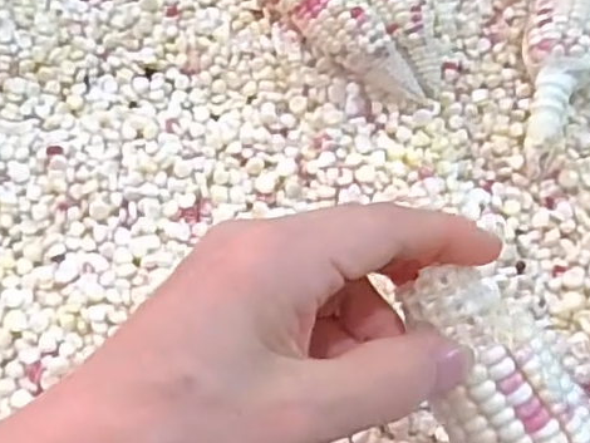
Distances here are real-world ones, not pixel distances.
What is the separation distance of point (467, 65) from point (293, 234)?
0.316 meters

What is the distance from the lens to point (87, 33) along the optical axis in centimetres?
49.4

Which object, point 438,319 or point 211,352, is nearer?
point 211,352

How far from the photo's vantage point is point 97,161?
43.9cm

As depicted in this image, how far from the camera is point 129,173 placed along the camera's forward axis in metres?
0.436

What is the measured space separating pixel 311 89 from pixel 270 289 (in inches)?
11.39

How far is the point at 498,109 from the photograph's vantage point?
46.7cm

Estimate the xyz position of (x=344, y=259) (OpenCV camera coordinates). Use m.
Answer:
(0.013, 0.010, 0.193)

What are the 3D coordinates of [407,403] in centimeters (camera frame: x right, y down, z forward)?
(2.8, 4.6, 19.3)

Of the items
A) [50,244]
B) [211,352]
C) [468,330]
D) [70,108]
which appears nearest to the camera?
[211,352]

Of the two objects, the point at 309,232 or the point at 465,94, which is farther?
the point at 465,94

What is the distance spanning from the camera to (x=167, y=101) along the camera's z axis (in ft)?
1.561

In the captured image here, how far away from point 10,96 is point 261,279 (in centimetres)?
35.4

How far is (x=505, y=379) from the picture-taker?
0.211 meters

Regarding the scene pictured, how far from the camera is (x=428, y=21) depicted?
0.482 m

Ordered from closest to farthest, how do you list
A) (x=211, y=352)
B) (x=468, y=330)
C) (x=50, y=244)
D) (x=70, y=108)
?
(x=211, y=352) → (x=468, y=330) → (x=50, y=244) → (x=70, y=108)

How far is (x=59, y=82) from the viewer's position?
48.7cm

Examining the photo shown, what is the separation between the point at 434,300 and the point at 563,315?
210 millimetres

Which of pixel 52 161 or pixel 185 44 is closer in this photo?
pixel 52 161

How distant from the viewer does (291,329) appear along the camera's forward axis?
18.7 cm

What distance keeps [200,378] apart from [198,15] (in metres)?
0.365

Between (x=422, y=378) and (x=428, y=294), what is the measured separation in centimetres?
3.0

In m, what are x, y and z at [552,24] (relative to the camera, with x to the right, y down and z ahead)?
(0.154, -0.117, 0.448)
